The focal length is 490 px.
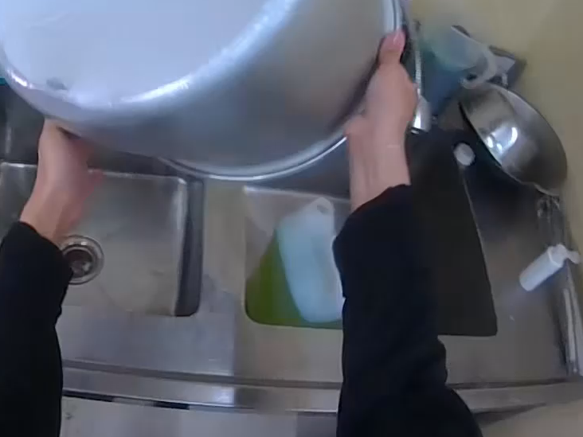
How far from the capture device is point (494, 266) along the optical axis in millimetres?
849

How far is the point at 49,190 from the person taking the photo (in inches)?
14.46

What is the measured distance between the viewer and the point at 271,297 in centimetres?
84.2

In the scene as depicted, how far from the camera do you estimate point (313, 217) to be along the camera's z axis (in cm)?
75.4

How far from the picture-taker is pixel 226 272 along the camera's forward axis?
2.209ft

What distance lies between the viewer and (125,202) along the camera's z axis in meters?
0.998

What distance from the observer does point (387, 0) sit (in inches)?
17.89

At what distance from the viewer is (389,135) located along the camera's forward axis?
41.5cm

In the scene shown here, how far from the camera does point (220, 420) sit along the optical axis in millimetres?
1237
